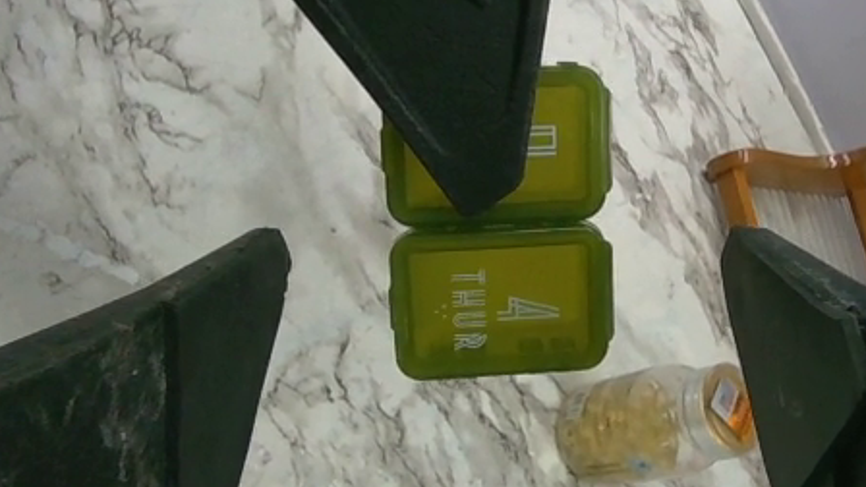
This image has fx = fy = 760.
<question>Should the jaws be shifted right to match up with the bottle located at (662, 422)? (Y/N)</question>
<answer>Y</answer>
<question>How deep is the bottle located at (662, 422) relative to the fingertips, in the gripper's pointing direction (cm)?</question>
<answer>Approx. 3.7 cm</answer>
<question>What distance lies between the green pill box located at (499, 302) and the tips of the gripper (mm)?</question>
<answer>Approx. 14 mm</answer>
